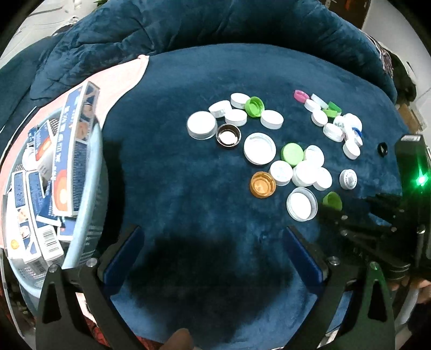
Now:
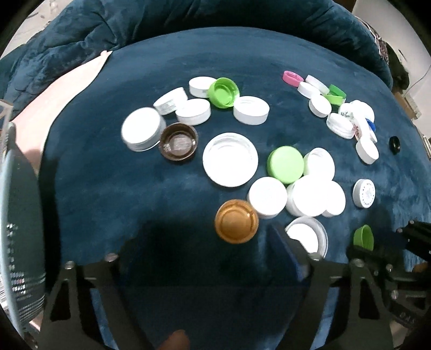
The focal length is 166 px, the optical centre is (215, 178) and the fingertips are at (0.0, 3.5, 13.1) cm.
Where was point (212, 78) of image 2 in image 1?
[246, 96]
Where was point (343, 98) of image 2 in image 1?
[338, 112]
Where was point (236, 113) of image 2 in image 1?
[262, 121]
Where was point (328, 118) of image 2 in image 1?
[324, 127]
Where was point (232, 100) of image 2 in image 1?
[259, 112]
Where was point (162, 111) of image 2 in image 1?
[216, 115]
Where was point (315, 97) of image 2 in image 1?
[316, 112]
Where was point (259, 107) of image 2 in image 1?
[277, 118]
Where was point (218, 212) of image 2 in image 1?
[252, 178]
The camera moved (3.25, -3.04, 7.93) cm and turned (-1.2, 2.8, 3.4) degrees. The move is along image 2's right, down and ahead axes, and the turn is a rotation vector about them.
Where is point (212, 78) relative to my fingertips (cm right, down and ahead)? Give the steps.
Same point in image 1: (246, 96)
Lens distortion: too large to triangulate
Depth ~ 15.7 cm
Right of the camera ~ -0.3 cm
Down from the camera ~ -10.9 cm
Offset = (right, down, depth) - fingertips = (-0.3, -10.9, 15.7) - (0.0, 3.5, 13.1) = (-0.3, -14.4, 2.6) cm
Between the fingers? no
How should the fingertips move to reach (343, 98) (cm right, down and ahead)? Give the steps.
Same point in image 1: (338, 112)
Lens distortion: large, but it mostly cancels out here
Corrected for the turn = (338, 112) rotated by (1.2, -2.8, -3.4) degrees = (323, 103)
Shift in x = 323 - 343 = -20 px
Pixels from centre = 323 - 215 = 108 px
Depth = (focal length * move right - pixels from centre * move ahead) / shift = (166 * 3.25 - 108 * 7.93) / (-20) = (539.5 - 856.44) / (-20) = -316.94 / (-20) = 15.8 cm
Right of the camera ~ 17.9 cm
Down from the camera ~ -11.2 cm
Offset = (right, down, depth) - fingertips = (17.9, -11.2, 15.8) - (0.0, 3.5, 13.1) = (17.9, -14.7, 2.7) cm
Between the fingers? no
